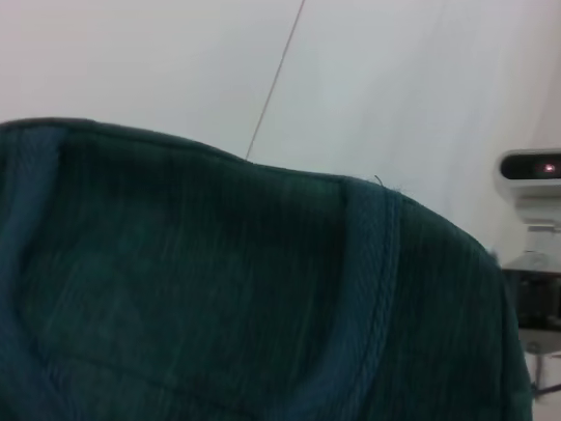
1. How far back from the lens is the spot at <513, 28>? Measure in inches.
About 49.0 inches
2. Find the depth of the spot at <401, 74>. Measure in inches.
About 36.7 inches
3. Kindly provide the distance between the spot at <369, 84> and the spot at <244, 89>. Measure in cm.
About 25.7 centimetres
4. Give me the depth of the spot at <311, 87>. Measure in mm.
About 766 millimetres
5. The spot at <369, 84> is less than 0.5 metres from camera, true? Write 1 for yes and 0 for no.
0
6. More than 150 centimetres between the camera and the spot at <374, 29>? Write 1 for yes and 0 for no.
0
